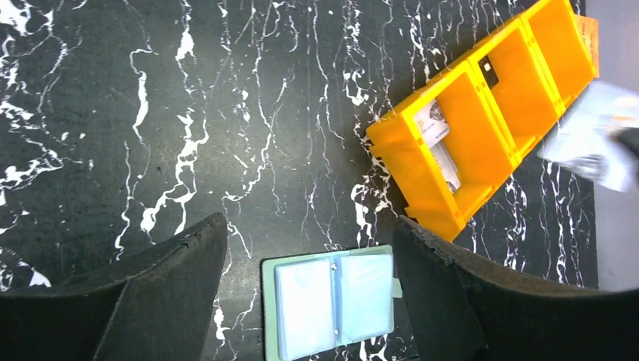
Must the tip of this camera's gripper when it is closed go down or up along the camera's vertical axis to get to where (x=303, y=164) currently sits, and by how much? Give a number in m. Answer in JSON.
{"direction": "up", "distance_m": 0.038}

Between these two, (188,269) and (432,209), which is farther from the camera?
(432,209)

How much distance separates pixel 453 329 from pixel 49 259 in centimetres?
29.4

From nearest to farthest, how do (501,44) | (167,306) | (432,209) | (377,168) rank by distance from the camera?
(167,306), (432,209), (377,168), (501,44)

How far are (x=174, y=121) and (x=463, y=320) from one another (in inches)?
11.18

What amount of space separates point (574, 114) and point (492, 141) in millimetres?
117

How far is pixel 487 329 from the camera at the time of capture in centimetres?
6.9

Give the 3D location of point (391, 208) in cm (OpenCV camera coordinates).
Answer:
(9.5, 3.0, 39.7)

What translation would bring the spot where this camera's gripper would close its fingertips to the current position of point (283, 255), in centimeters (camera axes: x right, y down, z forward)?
(-2.8, 5.6, 18.5)

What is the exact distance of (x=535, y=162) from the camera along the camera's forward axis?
530mm

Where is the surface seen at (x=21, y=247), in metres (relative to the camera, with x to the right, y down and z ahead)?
(-0.221, 0.049, 0.243)

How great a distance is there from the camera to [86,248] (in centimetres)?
26.1

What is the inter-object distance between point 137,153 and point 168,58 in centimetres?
9.1

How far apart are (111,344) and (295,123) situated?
297 millimetres

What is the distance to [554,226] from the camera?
1.795 feet

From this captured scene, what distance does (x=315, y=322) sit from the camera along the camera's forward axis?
334 mm

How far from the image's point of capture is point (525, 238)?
0.511 m

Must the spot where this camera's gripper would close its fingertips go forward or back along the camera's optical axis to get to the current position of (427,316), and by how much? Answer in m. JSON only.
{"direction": "back", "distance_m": 0.045}

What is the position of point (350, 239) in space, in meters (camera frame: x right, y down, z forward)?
(0.042, 0.063, 0.370)

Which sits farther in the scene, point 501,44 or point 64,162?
point 501,44

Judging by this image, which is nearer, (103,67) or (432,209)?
(103,67)

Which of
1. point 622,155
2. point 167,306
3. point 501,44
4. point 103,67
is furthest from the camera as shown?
point 501,44

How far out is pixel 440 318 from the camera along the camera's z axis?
94 mm

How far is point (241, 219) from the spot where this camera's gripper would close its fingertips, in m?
0.181

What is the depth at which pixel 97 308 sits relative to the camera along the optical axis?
0.060 meters

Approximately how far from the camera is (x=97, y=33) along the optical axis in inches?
10.63

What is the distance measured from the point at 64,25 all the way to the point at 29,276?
0.200 m
